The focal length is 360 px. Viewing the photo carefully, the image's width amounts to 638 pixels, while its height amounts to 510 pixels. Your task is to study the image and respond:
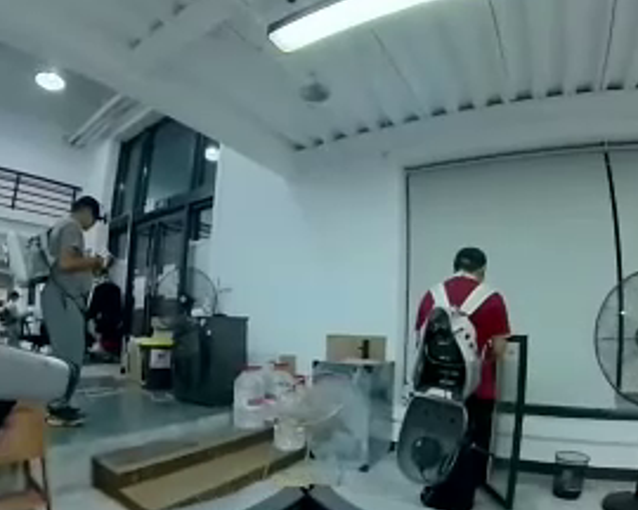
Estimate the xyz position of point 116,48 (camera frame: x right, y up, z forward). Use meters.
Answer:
(-1.354, 1.455, 2.132)

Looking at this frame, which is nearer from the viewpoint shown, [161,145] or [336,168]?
[336,168]

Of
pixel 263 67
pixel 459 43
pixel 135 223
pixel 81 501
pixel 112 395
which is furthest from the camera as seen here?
pixel 135 223

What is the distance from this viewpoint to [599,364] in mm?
2200

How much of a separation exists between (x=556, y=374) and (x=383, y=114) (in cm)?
259.1

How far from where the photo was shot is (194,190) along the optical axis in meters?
4.878

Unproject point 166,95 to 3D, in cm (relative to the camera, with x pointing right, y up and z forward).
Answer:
(-112.9, 122.5, 251.3)

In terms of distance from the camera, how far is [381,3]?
1.525 metres

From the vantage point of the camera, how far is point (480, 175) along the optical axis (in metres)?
2.986

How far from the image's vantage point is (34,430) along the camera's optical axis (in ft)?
4.009

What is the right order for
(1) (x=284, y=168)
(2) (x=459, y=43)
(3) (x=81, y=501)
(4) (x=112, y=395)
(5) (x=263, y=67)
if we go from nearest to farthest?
(3) (x=81, y=501), (2) (x=459, y=43), (5) (x=263, y=67), (4) (x=112, y=395), (1) (x=284, y=168)

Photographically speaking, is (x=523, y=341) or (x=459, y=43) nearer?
(x=523, y=341)

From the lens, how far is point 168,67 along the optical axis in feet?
8.017

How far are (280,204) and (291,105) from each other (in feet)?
3.624

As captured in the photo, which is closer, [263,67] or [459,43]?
[459,43]

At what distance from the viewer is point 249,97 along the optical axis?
114.16 inches

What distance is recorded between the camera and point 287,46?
1.836 metres

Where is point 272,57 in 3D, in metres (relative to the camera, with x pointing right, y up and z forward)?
(-0.318, 1.406, 2.417)

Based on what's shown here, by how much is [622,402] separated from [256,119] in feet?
12.565

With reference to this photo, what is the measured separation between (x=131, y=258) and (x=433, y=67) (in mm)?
5168

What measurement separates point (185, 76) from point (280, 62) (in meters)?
0.745

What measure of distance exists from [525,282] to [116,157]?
7.005 meters

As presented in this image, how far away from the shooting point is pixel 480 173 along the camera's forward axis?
2990 millimetres
